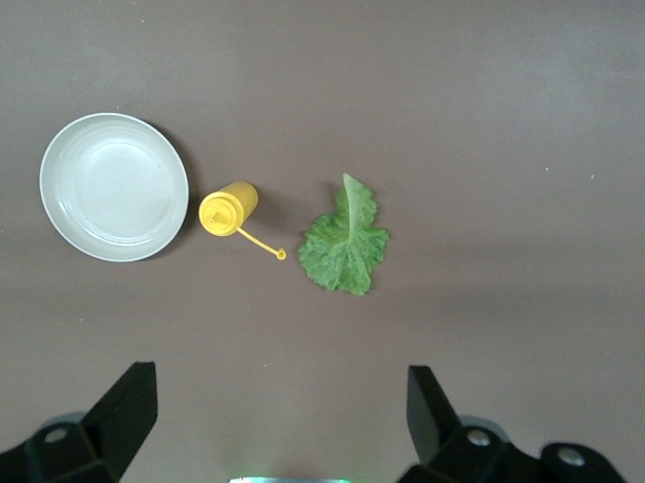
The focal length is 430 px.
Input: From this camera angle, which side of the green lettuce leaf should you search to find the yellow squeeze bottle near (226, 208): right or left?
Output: Left
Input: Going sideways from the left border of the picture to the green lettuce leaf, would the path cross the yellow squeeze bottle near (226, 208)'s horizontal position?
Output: Yes
